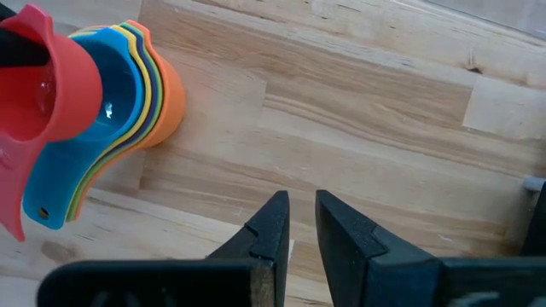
### Is the light blue cup near x=66, y=158 leftward or rightward of the gripper?
Left

### gripper pushed 200 mm where it points... still short of the light blue cup near x=66, y=158?
No

